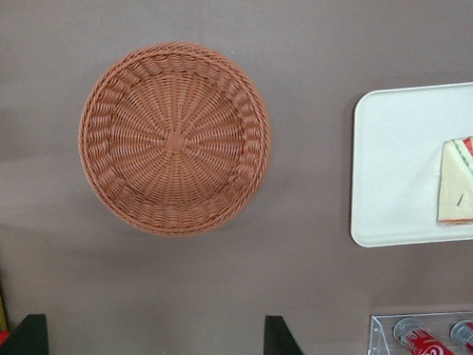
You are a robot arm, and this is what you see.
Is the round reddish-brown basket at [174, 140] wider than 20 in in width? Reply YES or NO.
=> NO
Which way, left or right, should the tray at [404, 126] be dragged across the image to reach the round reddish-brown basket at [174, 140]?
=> left
